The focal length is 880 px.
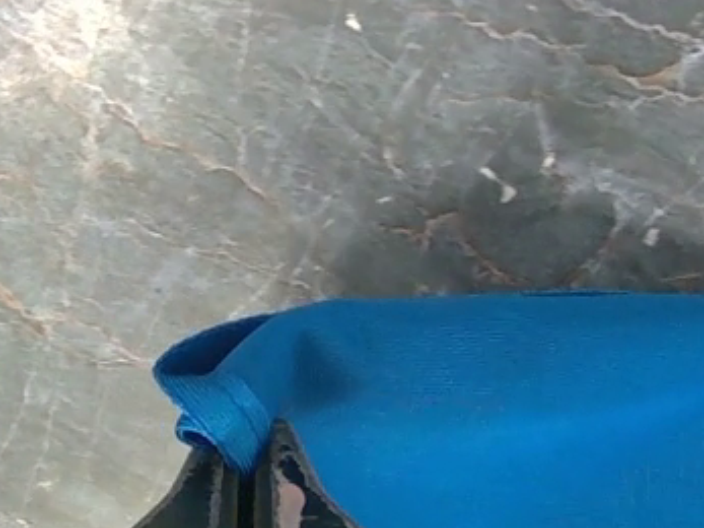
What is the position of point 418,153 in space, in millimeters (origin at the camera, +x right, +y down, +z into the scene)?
(13, -23, 187)

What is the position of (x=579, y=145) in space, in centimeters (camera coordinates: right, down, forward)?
(4.5, -2.4, 18.6)

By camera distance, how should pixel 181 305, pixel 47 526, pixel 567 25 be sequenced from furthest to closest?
pixel 47 526 > pixel 181 305 > pixel 567 25

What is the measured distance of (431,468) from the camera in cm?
19.9

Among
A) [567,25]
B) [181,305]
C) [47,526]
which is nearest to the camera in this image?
[567,25]

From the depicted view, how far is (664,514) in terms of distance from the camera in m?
0.208

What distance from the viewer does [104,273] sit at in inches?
7.81

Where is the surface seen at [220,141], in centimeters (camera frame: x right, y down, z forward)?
(-2.9, -2.6, 18.8)

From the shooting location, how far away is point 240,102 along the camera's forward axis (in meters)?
0.185

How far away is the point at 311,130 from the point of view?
0.612ft

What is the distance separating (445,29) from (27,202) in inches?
3.85

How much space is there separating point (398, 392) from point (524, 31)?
7.7 cm

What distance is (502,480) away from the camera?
20.4 centimetres

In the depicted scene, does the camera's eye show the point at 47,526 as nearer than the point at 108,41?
No

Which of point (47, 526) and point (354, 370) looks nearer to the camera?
point (354, 370)

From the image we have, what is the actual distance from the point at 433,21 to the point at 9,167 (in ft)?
0.316

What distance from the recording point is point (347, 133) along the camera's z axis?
186 mm

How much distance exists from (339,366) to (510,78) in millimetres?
67

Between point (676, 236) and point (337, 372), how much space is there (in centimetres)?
7.6

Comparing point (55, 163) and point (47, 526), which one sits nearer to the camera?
point (55, 163)

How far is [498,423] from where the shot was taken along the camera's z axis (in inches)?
7.57

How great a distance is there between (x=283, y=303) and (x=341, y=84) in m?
0.050

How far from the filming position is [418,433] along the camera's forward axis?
192 mm
